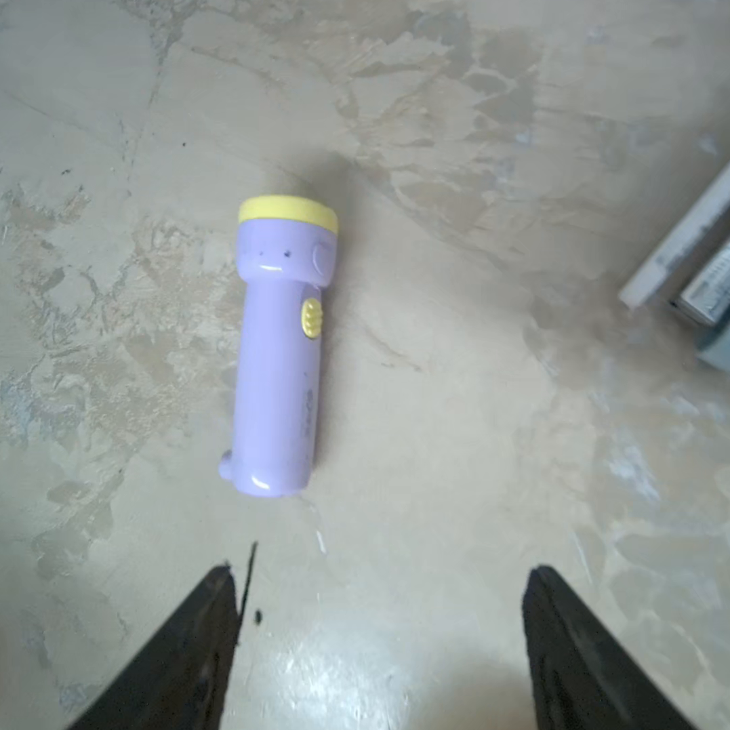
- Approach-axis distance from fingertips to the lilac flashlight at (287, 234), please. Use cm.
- Around 13.1cm forward.
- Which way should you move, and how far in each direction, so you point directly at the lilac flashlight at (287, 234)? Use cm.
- Jog 4.2cm to the left and 3.8cm up.
